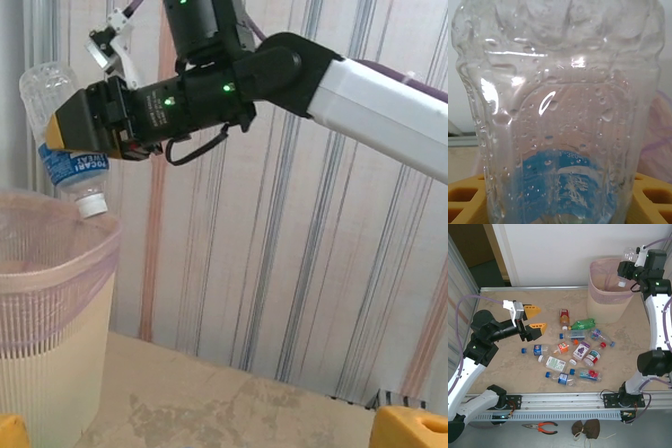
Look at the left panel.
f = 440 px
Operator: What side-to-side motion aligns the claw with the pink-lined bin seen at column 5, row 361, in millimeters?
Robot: About 197 mm left.
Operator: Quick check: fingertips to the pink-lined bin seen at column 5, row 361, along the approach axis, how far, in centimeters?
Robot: The pink-lined bin seen at column 5, row 361 is 29.6 cm ahead.
